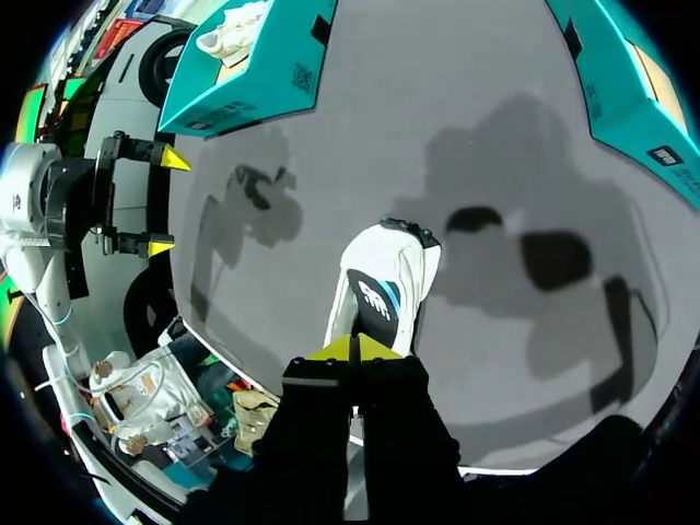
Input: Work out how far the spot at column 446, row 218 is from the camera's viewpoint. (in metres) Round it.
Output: 0.25
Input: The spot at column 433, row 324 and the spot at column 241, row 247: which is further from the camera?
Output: spot at column 241, row 247
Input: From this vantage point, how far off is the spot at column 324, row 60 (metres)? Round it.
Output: 0.28
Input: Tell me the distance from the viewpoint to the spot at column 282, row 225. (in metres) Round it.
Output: 0.36
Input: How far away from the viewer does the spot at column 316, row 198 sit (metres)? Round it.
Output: 0.33
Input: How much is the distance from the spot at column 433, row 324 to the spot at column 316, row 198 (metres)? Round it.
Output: 0.24
